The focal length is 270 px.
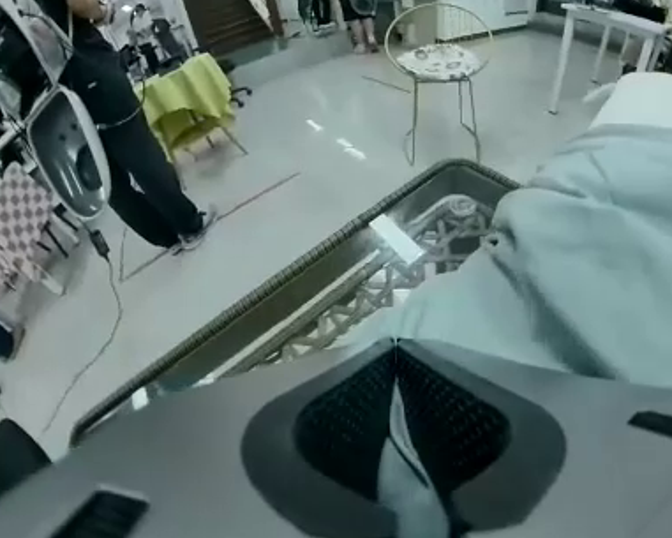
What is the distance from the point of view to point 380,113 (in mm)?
1693

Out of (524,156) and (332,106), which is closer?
(524,156)

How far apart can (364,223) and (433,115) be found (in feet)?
5.583

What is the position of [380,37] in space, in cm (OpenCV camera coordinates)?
(47.5, -321.5, 281.4)

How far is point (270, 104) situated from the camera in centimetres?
229.0

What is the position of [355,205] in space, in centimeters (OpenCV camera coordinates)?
(8.7, -30.1, 124.6)

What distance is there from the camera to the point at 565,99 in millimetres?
1310

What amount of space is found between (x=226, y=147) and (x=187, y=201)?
3.036 feet

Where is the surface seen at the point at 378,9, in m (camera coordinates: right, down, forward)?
(0.403, -3.538, 2.558)

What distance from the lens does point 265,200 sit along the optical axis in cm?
144.7

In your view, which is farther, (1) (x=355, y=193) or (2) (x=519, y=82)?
(2) (x=519, y=82)

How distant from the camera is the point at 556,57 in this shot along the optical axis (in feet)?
5.768

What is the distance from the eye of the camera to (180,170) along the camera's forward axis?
6.413 feet

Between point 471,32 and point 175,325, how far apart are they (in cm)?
444.2

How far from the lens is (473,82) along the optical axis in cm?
171.8

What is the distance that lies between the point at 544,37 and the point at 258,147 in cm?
446.0

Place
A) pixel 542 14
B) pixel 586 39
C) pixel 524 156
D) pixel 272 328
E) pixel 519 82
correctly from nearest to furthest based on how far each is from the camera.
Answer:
pixel 272 328 < pixel 524 156 < pixel 519 82 < pixel 586 39 < pixel 542 14

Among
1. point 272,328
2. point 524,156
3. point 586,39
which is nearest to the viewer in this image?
point 272,328

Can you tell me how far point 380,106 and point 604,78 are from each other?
96.94 inches

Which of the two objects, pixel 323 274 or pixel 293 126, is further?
pixel 293 126

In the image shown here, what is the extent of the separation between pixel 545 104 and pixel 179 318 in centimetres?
265.7

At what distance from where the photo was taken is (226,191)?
159.8 centimetres

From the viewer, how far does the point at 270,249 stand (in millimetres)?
1243
